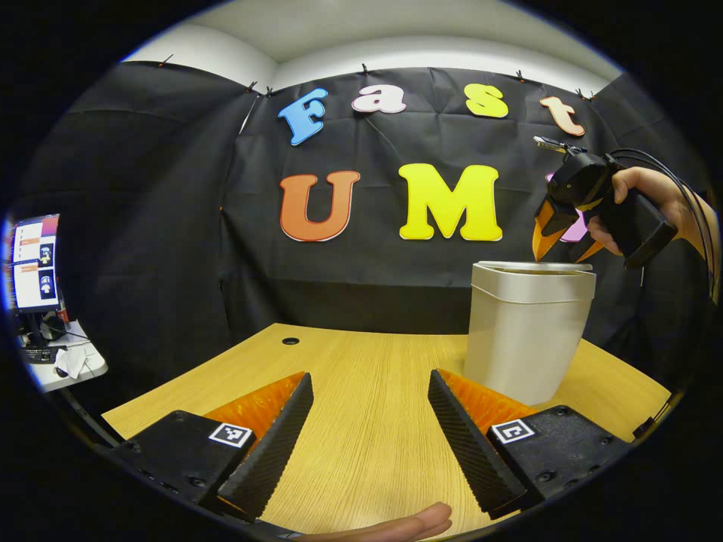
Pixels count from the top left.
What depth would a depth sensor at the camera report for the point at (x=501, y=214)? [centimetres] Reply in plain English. I'd estimate 68.8 centimetres.
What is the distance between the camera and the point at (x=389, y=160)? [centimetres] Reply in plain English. Maybe 75.4 centimetres.
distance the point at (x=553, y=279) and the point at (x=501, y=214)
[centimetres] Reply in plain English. My estimate is 54.4 centimetres.
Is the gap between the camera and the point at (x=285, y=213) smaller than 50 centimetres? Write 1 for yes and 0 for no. 0
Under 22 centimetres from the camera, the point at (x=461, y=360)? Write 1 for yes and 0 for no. 0
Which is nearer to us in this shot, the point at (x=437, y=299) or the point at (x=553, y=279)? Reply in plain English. The closer one is the point at (x=553, y=279).
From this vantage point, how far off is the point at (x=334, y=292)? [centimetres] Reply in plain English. Maybe 77.6 centimetres.
